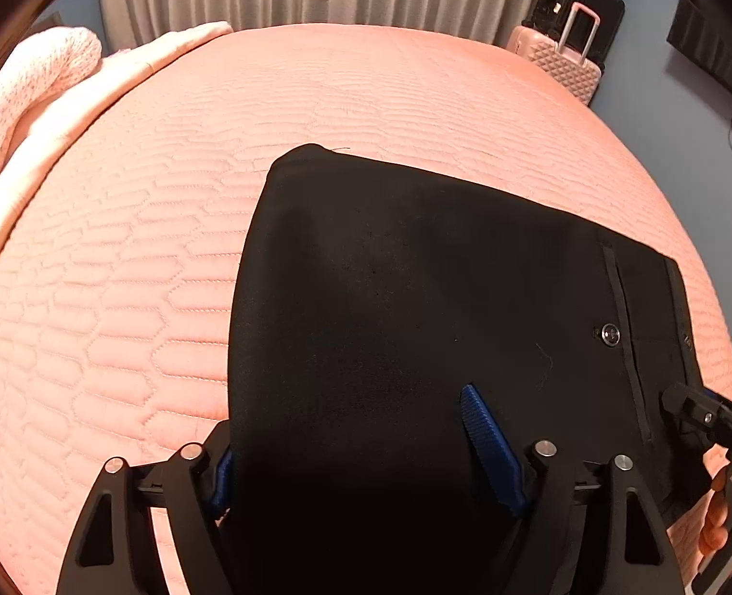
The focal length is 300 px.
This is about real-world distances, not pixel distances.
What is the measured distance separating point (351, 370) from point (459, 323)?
0.051m

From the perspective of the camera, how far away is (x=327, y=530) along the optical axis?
7.7 cm

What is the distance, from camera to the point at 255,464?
0.083 metres

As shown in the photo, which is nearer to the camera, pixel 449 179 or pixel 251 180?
pixel 449 179

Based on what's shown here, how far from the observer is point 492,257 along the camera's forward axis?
144 millimetres

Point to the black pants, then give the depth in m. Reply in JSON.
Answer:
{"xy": [417, 303], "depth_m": 0.125}

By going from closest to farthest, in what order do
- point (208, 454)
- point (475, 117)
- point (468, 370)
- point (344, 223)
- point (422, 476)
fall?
point (208, 454)
point (422, 476)
point (468, 370)
point (344, 223)
point (475, 117)

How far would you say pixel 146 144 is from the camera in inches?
8.98

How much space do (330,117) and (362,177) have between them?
0.494 feet

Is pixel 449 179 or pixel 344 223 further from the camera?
pixel 449 179

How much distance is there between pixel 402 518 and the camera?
8.0 cm

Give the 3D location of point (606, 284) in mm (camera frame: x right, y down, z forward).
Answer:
(156, -11, 147)

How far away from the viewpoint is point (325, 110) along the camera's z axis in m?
0.262

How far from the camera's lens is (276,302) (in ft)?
0.384

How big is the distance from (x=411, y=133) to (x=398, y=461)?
0.884 feet

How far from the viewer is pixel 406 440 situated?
0.313ft

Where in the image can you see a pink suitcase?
[561,61]

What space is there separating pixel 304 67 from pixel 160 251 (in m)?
0.368

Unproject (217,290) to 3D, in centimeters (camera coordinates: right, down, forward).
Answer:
(-8.3, -0.5, 15.3)

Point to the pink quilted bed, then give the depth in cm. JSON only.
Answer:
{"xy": [127, 278], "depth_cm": 15.0}
